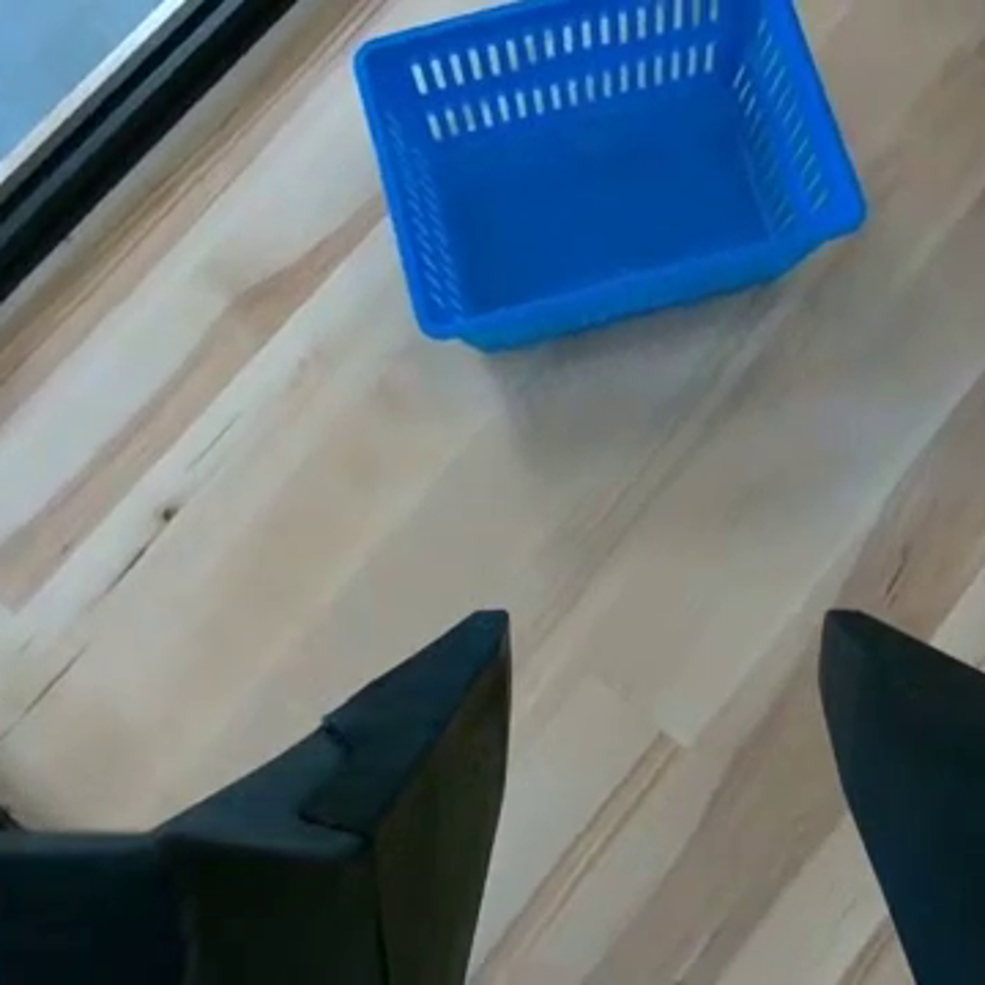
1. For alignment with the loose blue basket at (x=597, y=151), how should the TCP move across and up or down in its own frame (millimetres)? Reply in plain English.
The in-plane displacement from the gripper axis to the loose blue basket at (x=597, y=151) amounts to 12 millimetres to the left and 66 millimetres up.
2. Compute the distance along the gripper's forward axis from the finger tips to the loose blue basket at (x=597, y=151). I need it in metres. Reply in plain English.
Counting only the direction the gripper points, the loose blue basket at (x=597, y=151) is ahead of the jaw tips by 0.286 metres.
